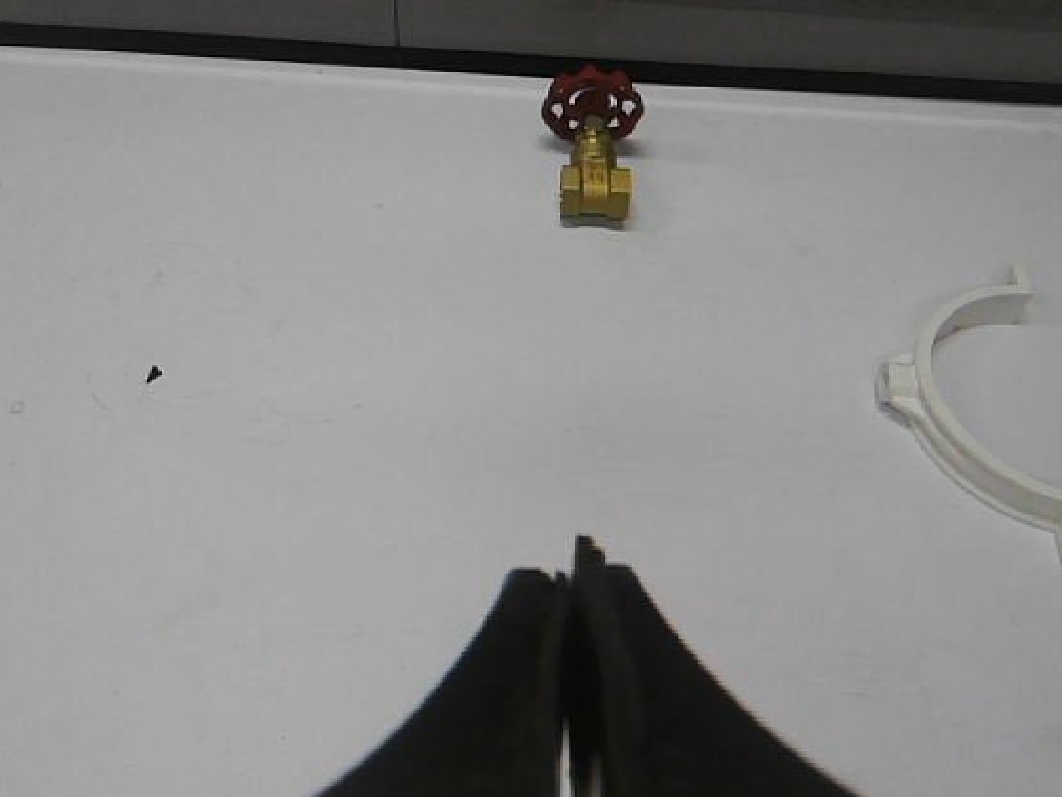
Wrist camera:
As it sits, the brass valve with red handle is 41 millimeters tall.
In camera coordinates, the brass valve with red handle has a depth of 479 millimeters.
